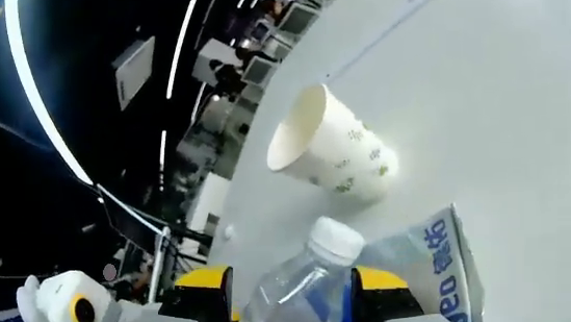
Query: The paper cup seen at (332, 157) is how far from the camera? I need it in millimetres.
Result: The camera is 122 millimetres from the paper cup seen at (332, 157).
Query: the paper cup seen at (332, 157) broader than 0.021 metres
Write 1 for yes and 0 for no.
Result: 1
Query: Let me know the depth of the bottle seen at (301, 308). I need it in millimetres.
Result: Estimated at 104 millimetres.
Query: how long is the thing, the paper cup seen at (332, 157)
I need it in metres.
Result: 0.096 metres or so.
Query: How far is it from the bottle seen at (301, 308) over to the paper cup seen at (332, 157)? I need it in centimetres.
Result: 8.7 centimetres or so.
